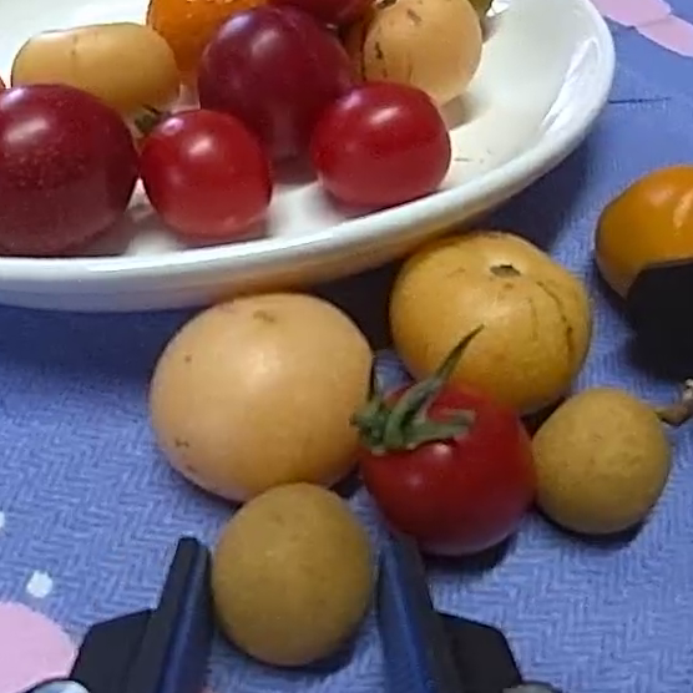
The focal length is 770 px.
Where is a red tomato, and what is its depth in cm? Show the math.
Position in the image: (205, 170)
Edge pixels: (147, 192), (268, 157)
Apparent size = √((268 - 147)² + (192 - 157)²) = 126 px
Physical size ≈ 2.8 cm
Depth = focal length × physical size / apparent size = 770 × 2.8 / 126 = 17.1 cm
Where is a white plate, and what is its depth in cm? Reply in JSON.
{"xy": [537, 97], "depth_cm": 20.9}
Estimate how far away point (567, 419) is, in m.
0.13
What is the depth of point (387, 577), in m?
0.11
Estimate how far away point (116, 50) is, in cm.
17.9
